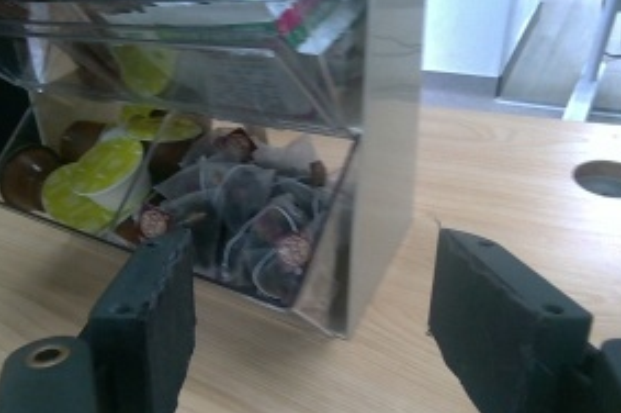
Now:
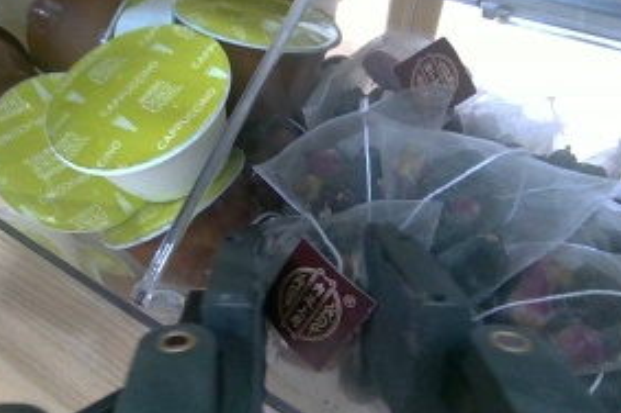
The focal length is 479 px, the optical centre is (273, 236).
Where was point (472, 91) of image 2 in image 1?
[255, 147]
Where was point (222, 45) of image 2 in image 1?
[141, 141]
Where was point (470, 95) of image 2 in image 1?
[255, 149]
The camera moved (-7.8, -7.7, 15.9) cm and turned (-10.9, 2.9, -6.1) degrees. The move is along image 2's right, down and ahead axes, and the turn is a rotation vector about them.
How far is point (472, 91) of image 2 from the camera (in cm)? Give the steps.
Same point in image 1: (255, 147)
Lens distortion: small
Corrected for the turn = (255, 147) rotated by (10.9, -2.9, 6.1) degrees = (244, 45)
Disparity in x = 244 − 472 = -228 px
Pixels from centre = 244 − 273 = -29 px
Depth = (focal length × move right − pixels from centre × move ahead) / disparity = (479 × (-7.8) − (-29) × 15.9) / (-228) = (-3736.2 − (-461.1)) / (-228) = -3275.1 / (-228) = 14.4 cm
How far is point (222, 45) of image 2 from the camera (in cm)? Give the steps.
Same point in image 1: (141, 141)
Lens distortion: small
Corrected for the turn = (141, 141) rotated by (10.9, -2.9, 6.1) degrees = (122, 23)
Disparity in x = 122 − 222 = -100 px
Pixels from centre = 122 − 273 = -151 px
Depth = (focal length × move right − pixels from centre × move ahead) / disparity = (479 × (-7.8) − (-151) × 15.9) / (-100) = (-3736.2 − (-2400.9)) / (-100) = -1335.3 / (-100) = 13.4 cm
